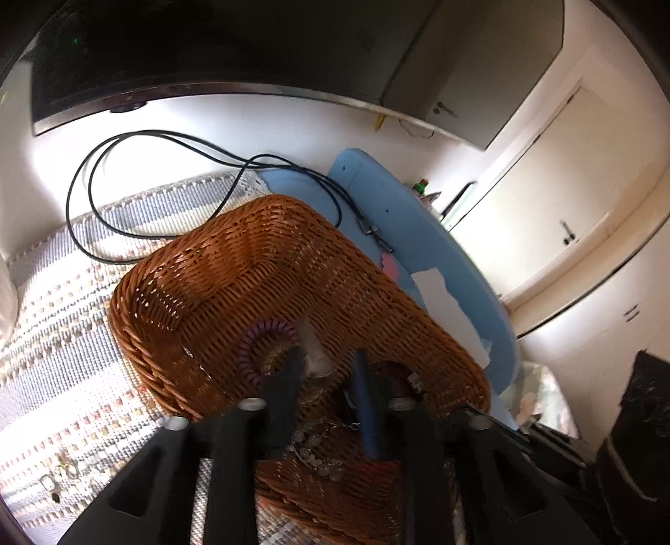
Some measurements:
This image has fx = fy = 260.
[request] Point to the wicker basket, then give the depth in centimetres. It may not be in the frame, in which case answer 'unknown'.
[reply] 201,268, 18.1 cm
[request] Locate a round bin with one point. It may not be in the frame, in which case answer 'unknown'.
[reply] unknown
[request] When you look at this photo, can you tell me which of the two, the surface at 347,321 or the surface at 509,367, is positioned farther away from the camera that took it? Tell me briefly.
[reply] I think the surface at 509,367.
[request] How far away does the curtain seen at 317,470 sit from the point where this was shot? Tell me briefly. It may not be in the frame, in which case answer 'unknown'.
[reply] unknown
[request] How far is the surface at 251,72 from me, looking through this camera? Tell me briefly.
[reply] I'd estimate 11.7 cm.
